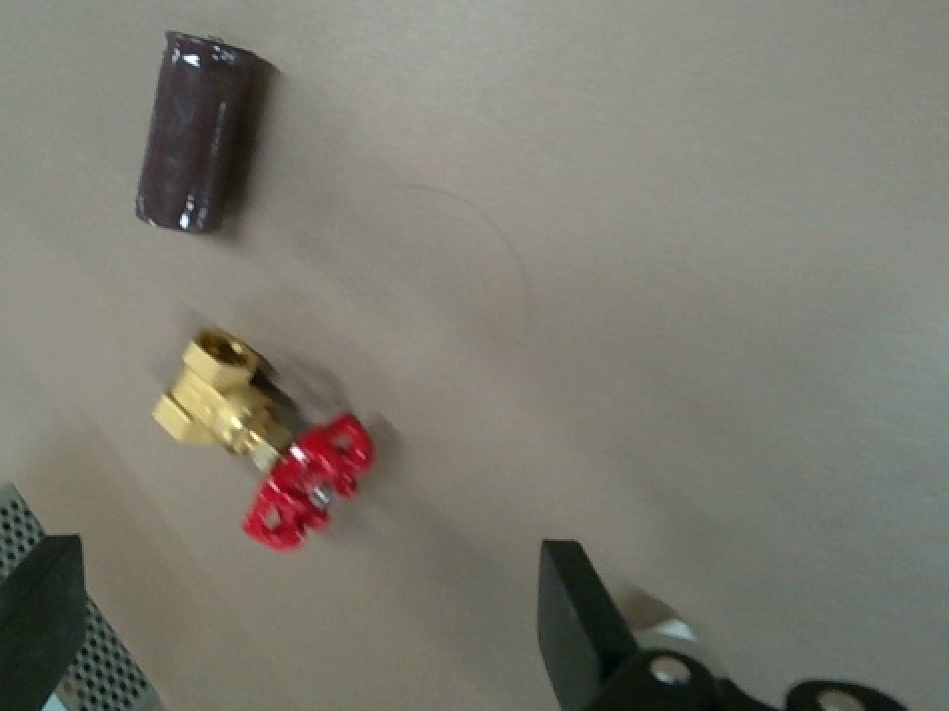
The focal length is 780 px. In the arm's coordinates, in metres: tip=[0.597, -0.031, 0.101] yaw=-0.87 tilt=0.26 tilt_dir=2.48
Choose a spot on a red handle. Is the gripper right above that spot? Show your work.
Red handle: at (296, 490)
Going straight down, the gripper lands at: (410, 423)
Gap right in the image ≈ -0.027 m
Gap up in the image ≈ -0.009 m
Image right, in the arm's axes = (cos(yaw), sin(yaw)) = (cos(-0.87), sin(-0.87)) = (0.645, -0.764)
Image up, in the arm's axes = (-sin(yaw), cos(yaw)) = (0.764, 0.645)
Move = gap right × image right + gap up × image up = -0.027 × (0.645, -0.764) + (-0.009) × (0.764, 0.645) = (-0.024, 0.015) m
Target = tip + move = (0.597, -0.031) + (-0.024, 0.015) = (0.573, -0.016) m
Length of the move = √((-0.024)² + 0.015²) = 0.028 m
Lined up (within 0.02 m)? 0.028 ≥ 0.02, so no
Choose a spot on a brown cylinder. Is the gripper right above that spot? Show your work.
Brown cylinder: at (194, 130)
Going straight down, the gripper lands at: (410, 423)
Gap right in the image ≈ -0.063 m
Gap up in the image ≈ 0.100 m
Image right, in the arm's axes = (cos(yaw), sin(yaw)) = (cos(-0.87), sin(-0.87)) = (0.645, -0.764)
Image up, in the arm's axes = (-sin(yaw), cos(yaw)) = (0.764, 0.645)
Move = gap right × image right + gap up × image up = -0.063 × (0.645, -0.764) + 0.100 × (0.764, 0.645) = (0.036, 0.113) m
Target = tip + move = (0.597, -0.031) + (0.036, 0.113) = (0.633, 0.082) m
Length of the move = √(0.036² + 0.113²) = 0.119 m
Lined up (within 0.02 m)? 0.119 ≥ 0.02, so no
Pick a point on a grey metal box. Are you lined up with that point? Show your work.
Grey metal box: at (104, 676)
Going straight down, the gripper lands at: (410, 423)
Gap right in the image ≈ -0.123 m
Gap up in the image ≈ -0.108 m
Image right, in the arm's axes = (cos(yaw), sin(yaw)) = (cos(-0.87), sin(-0.87)) = (0.645, -0.764)
Image up, in the arm's axes = (-sin(yaw), cos(yaw)) = (0.764, 0.645)
Move = gap right × image right + gap up × image up = -0.123 × (0.645, -0.764) + (-0.108) × (0.764, 0.645) = (-0.162, 0.024) m
Target = tip + move = (0.597, -0.031) + (-0.162, 0.024) = (0.435, -0.007) m
Length of the move = √((-0.162)² + 0.024²) = 0.164 m
Lined up (within 0.02 m)? 0.164 ≥ 0.02, so no
